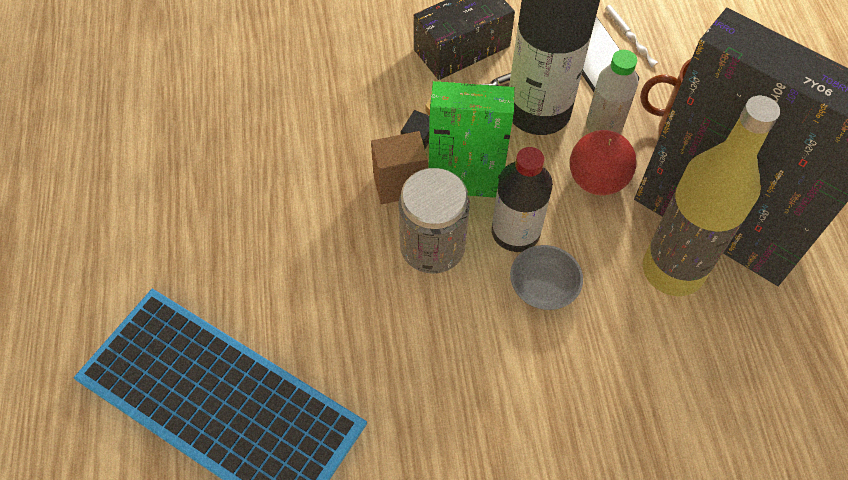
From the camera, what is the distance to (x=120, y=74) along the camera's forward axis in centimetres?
115.9

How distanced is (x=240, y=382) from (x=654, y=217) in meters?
0.537

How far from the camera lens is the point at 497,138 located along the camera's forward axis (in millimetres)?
956

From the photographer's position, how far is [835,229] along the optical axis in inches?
41.05

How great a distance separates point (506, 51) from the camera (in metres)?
1.186

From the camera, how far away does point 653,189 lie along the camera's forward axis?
1022 millimetres

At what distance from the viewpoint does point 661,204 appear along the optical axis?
1032 millimetres

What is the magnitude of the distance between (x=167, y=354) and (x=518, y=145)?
20.01 inches

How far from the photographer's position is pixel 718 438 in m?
0.909

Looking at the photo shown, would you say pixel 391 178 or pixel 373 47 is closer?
pixel 391 178

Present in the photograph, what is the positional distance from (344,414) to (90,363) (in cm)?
28.9

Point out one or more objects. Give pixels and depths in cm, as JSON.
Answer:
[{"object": "jar", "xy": [433, 220], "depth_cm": 90.8}, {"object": "bottle", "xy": [709, 204], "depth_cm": 83.4}]

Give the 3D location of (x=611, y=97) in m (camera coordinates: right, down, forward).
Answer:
(0.232, -0.176, 1.040)

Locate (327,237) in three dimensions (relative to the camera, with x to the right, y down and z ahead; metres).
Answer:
(-0.118, -0.003, 1.031)

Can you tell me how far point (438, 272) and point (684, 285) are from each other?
0.285 meters

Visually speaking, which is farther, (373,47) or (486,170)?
(373,47)

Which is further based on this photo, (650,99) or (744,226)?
(650,99)

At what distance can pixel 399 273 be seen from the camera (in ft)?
3.304
